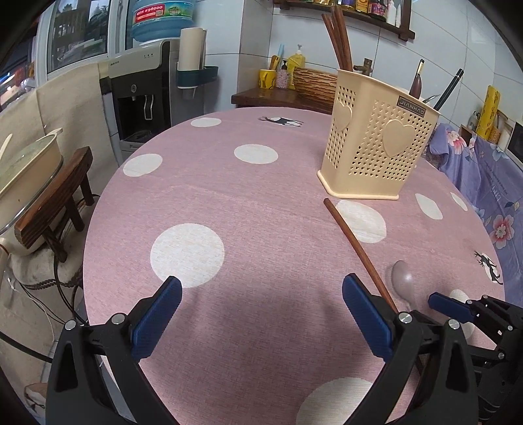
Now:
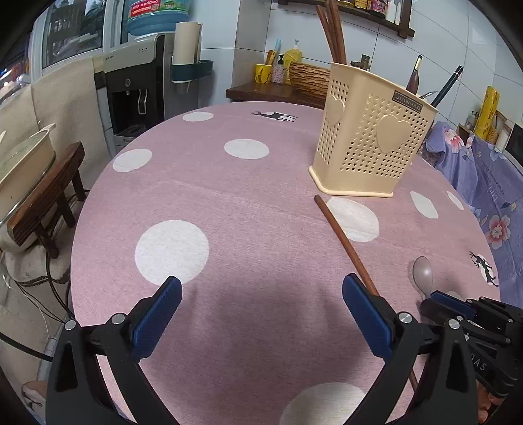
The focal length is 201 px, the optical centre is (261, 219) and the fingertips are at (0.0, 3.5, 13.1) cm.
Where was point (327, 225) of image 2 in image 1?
[337, 227]
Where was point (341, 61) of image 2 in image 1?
[348, 68]
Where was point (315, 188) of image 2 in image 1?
[324, 192]
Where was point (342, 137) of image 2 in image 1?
[349, 142]
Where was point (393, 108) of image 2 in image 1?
[397, 113]
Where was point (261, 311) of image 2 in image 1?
[277, 310]
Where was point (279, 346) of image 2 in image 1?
[295, 344]
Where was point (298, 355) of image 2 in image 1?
[313, 352]
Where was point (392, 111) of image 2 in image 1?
[397, 116]
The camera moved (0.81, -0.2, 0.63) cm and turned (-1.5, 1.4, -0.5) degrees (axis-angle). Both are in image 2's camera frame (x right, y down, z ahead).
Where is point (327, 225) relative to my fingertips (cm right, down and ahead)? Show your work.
Match in image 1: (337, 227)
Lens distortion: small
Corrected for the turn = (337, 227) rotated by (1.5, -1.4, 0.5) degrees = (331, 222)
Disparity in x = 331 - 327 = 4 px, too small to triangulate
Depth by eye ~ 20.1 cm
Right of the camera ~ 6.9 cm
Down from the camera ~ 0.7 cm
From the fingertips = (right, down, depth) - fingertips = (6.9, 0.7, 20.1) - (0.0, 3.5, 13.1) = (6.9, -2.8, 7.0) cm
Is that point where the fingertips would close? no
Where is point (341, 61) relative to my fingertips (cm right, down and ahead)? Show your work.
Match in image 1: (348, 68)
Lens distortion: too large to triangulate
Depth by eye ~ 15.5 cm
Right of the camera ~ 8.7 cm
Down from the camera ~ -17.2 cm
From the fingertips = (right, down, depth) - fingertips = (8.7, -17.2, 15.5) - (0.0, 3.5, 13.1) = (8.7, -20.7, 2.4) cm
Is that point where the fingertips would close? no
